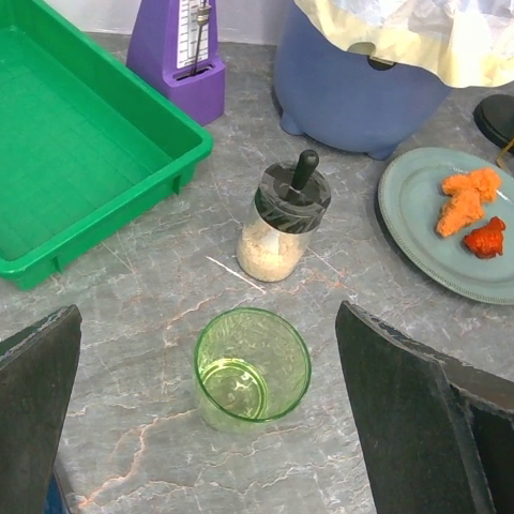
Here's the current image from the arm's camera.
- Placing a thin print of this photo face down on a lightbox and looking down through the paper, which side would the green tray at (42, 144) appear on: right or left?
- Right.
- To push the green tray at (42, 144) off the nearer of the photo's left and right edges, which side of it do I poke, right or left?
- Right.
